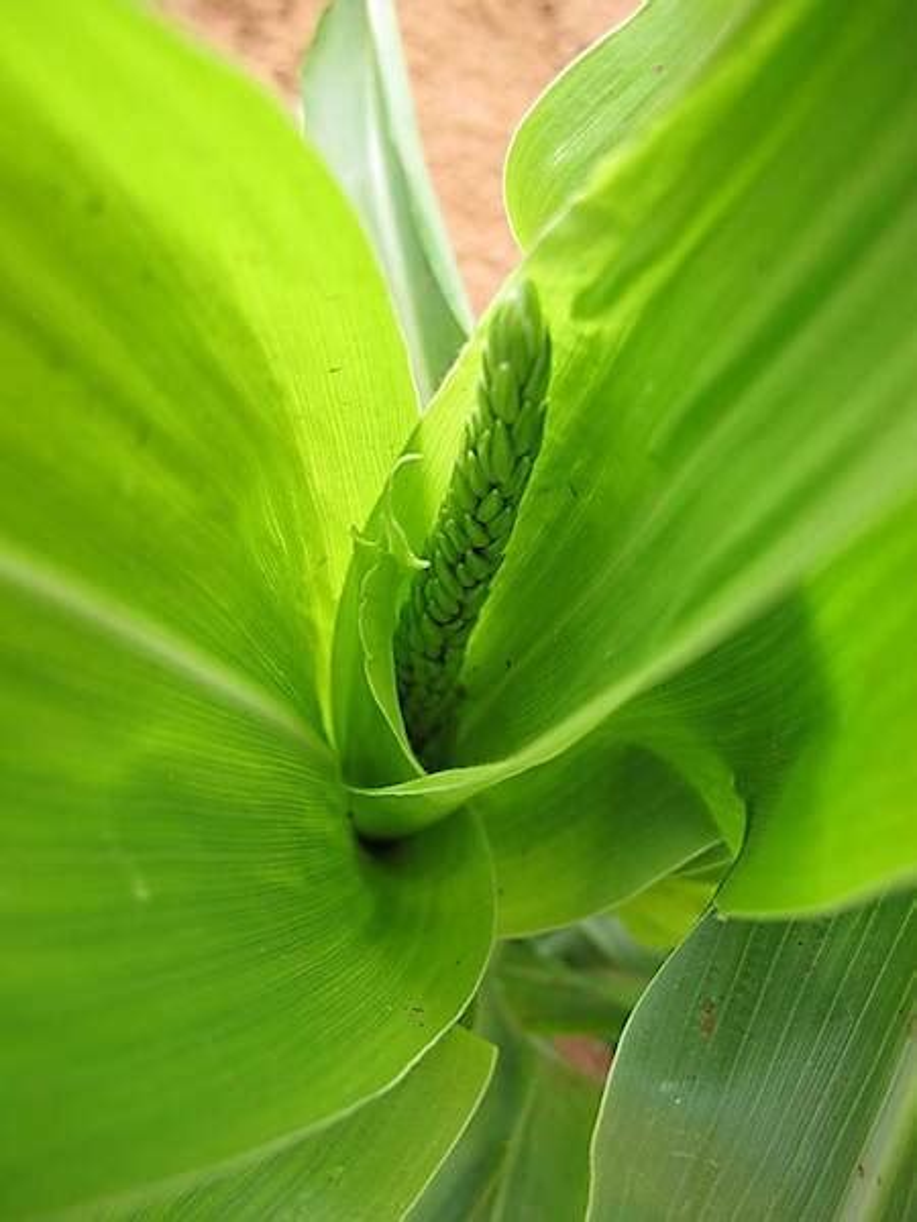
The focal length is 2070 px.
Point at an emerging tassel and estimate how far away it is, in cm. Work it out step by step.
Pixel: (473, 522)
Opposite edges: (416, 754), (534, 290)
Size in the image = sqrt((534 - 416)**2 + (754 - 290)**2) = 479 px
True size ~ 9.0 cm
Depth = focal length * true size / size in the image = 2070 * 9.0 / 479 = 38.9 cm
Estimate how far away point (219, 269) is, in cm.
37.6
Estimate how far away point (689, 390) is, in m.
0.38
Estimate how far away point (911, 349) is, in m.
0.35
